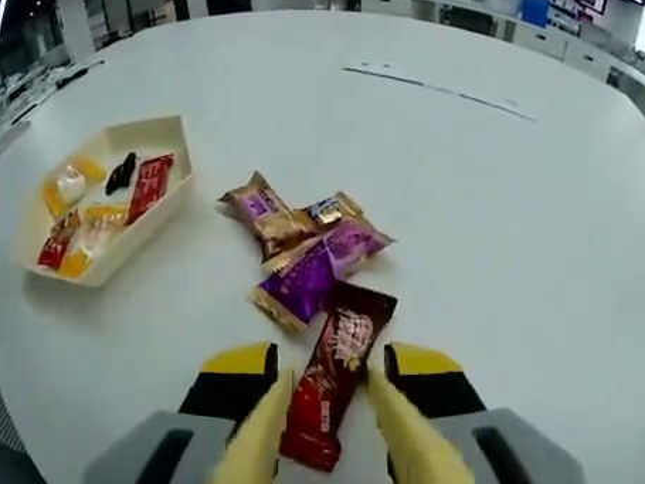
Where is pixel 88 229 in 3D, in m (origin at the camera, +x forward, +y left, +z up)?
(0.187, 0.189, 0.005)

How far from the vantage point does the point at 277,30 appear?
625 mm

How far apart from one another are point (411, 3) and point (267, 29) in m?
1.71

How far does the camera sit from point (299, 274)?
16.2 centimetres

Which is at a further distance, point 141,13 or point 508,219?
point 141,13

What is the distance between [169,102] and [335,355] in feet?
1.36

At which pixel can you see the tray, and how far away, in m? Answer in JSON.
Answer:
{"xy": [112, 129], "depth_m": 0.265}

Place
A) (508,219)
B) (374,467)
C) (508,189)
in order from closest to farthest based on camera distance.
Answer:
(374,467) < (508,219) < (508,189)

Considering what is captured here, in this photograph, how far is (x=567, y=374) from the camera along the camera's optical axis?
12.3 cm

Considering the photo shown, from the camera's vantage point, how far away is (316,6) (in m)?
2.53

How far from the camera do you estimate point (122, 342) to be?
0.15 m

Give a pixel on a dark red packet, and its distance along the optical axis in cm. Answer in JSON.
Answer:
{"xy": [328, 396], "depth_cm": 12.7}

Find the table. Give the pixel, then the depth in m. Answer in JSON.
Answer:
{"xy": [523, 226], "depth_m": 0.196}

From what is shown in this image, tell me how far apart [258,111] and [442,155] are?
0.21 meters

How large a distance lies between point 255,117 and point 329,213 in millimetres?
183

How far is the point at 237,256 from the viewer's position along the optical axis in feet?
0.63

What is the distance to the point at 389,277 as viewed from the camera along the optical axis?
0.18 meters

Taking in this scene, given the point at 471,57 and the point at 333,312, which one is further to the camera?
the point at 471,57

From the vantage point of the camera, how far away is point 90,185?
24.0cm

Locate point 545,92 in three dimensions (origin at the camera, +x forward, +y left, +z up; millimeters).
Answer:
(377, -402, 259)
